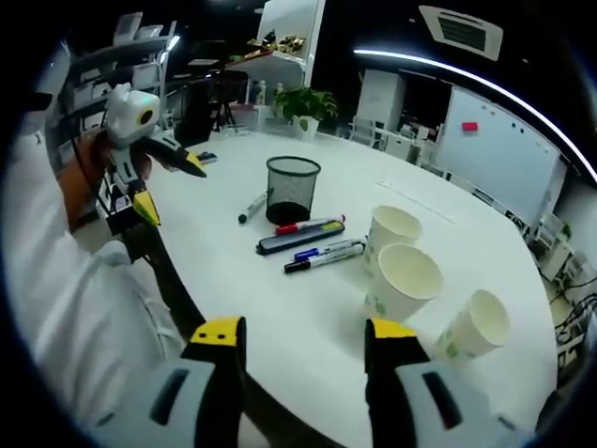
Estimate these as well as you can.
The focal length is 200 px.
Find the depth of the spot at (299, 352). 16.3 cm
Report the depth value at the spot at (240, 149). 72.7 cm
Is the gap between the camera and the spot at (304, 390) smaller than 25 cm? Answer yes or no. yes
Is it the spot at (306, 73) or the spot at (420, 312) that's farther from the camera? the spot at (306, 73)
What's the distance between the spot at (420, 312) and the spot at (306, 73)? 143.9 cm
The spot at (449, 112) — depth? 82.9 cm
